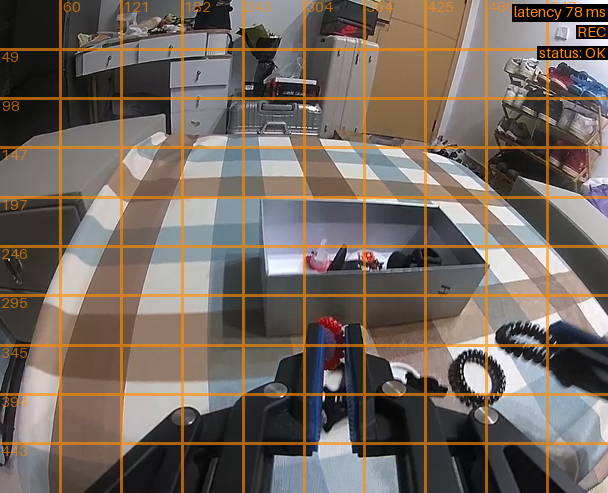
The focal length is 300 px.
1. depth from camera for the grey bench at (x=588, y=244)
~34.1 centimetres
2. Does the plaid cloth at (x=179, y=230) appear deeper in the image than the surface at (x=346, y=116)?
No
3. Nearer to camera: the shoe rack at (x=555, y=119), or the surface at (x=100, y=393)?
The surface at (x=100, y=393)
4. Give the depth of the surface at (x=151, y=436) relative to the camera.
~5.7 centimetres
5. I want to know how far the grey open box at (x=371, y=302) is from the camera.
~20.9 centimetres
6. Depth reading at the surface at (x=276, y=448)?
~6.3 centimetres
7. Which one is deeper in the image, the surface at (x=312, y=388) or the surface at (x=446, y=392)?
The surface at (x=446, y=392)
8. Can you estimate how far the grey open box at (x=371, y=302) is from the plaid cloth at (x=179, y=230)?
~22.2 centimetres
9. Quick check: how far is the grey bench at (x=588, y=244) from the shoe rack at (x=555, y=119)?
~120.9 centimetres
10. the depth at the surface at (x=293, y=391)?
~7.8 centimetres
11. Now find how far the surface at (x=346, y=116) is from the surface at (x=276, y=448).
~179.0 centimetres
